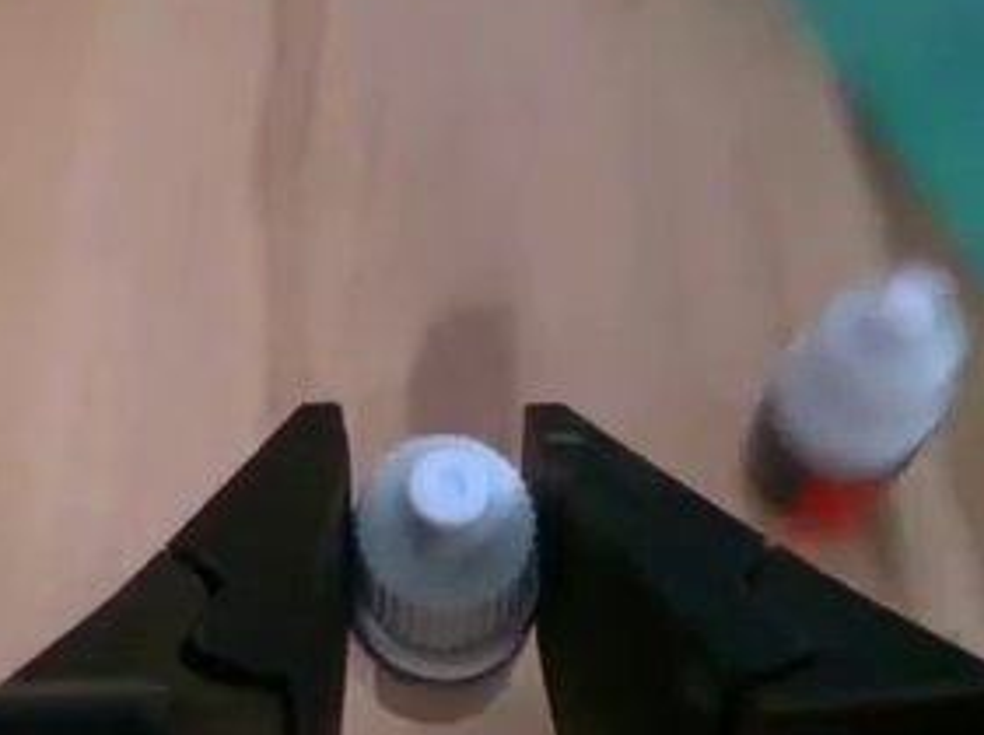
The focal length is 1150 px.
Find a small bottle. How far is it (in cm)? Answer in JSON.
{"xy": [863, 386], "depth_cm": 12.5}
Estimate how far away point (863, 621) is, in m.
0.07
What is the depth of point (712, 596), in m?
0.07
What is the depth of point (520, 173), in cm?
19.3
